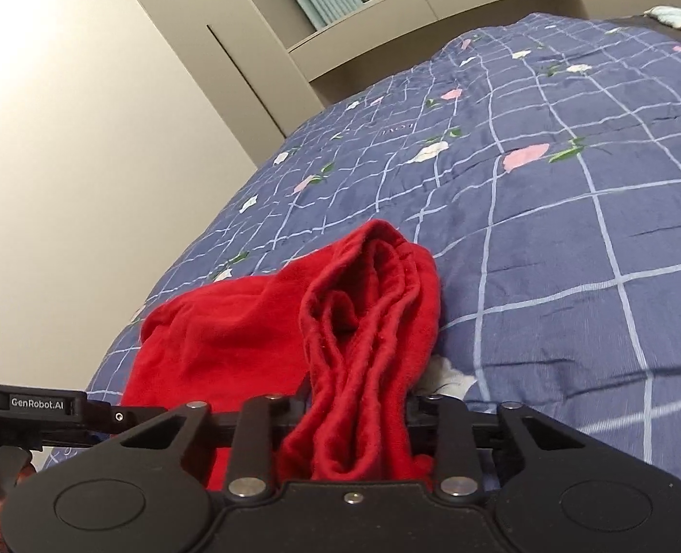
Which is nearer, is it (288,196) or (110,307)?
(288,196)

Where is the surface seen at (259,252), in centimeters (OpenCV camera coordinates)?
(-9.4, -2.8, 41.6)

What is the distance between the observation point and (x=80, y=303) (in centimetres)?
106.1

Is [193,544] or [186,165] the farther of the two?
[186,165]

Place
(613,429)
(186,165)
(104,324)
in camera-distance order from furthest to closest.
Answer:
(186,165) > (104,324) > (613,429)

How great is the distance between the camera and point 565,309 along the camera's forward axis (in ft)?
0.435

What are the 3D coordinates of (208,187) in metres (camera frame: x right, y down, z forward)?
(-0.647, -0.442, 1.662)

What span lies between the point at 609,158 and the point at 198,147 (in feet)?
5.957

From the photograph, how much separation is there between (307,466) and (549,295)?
12.4cm

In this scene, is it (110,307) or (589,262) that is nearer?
(589,262)

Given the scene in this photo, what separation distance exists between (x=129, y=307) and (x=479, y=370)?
138.6 cm

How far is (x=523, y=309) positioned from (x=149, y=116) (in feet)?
5.874

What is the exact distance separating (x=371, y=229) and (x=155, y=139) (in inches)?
65.67

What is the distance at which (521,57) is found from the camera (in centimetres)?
50.8

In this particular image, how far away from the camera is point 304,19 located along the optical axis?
170.5cm

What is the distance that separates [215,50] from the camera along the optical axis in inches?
60.26

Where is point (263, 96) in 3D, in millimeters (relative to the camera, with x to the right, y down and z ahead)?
(-401, -926, 1669)

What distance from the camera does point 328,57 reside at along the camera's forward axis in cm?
146.5

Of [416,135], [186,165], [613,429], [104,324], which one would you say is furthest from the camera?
[186,165]

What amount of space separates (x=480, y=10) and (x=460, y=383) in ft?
5.650

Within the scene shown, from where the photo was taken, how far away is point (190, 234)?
1528 mm

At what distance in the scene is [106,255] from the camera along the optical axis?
117.9 cm

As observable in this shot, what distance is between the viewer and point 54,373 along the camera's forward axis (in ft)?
3.000
